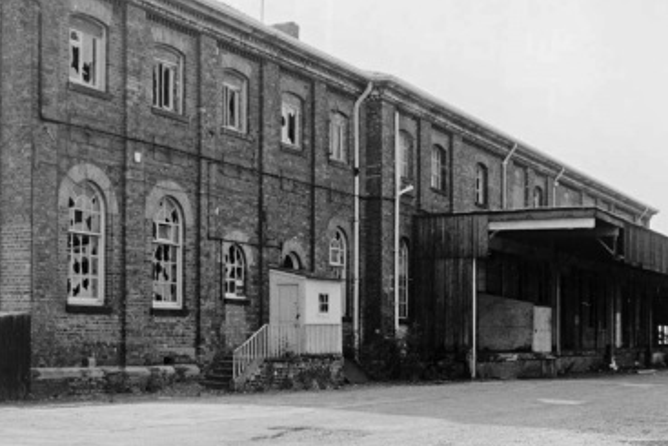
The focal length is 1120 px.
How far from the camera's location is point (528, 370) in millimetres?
33388

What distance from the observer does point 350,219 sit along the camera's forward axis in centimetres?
3077

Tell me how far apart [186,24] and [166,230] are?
14.3 feet

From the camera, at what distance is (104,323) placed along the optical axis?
20.8 meters

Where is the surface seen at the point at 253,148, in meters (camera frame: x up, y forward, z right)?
(1.75, 26.24, -1.87)

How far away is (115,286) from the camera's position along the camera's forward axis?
2120 cm

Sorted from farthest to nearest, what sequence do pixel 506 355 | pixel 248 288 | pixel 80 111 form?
pixel 506 355 > pixel 248 288 > pixel 80 111

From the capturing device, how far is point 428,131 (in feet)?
113

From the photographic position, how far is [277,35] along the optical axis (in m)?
26.6

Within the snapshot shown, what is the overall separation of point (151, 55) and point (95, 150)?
9.00ft

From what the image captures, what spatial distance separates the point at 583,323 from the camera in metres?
42.1

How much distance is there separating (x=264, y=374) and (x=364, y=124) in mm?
10506

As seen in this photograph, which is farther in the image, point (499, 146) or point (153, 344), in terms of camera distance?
point (499, 146)

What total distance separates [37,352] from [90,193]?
134 inches

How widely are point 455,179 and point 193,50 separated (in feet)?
47.6

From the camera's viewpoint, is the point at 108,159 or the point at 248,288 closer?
the point at 108,159

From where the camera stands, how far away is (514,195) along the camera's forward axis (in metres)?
42.2

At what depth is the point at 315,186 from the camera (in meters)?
28.9

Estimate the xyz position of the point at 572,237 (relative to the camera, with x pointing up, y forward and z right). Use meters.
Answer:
(-0.42, 32.88, 6.90)

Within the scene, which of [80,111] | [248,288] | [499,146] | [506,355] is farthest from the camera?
[499,146]

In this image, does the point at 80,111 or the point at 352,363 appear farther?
the point at 352,363

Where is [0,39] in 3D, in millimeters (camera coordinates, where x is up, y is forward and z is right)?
(3292, 19886, -5957)

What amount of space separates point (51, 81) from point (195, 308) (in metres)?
5.94
